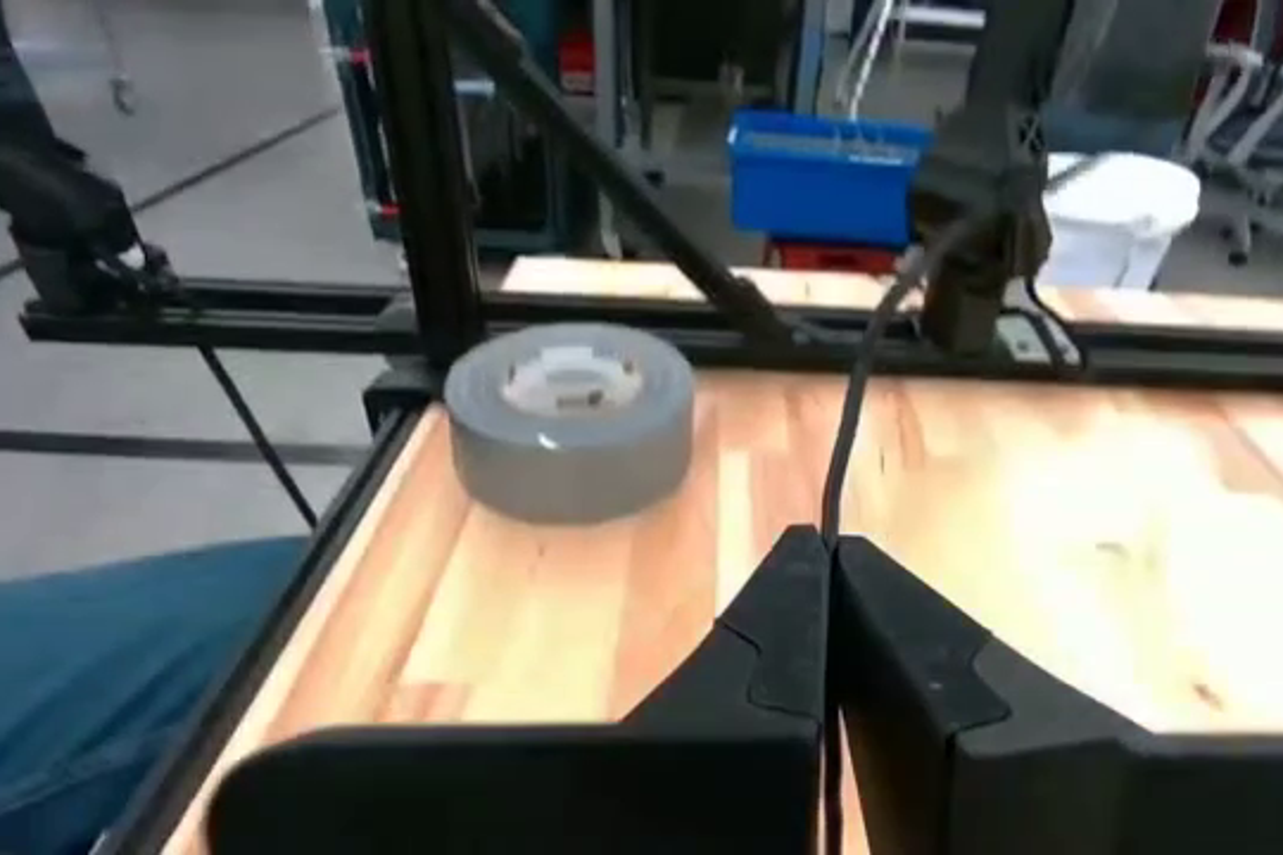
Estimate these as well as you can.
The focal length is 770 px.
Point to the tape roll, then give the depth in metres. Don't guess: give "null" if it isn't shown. (571, 416), 0.39m
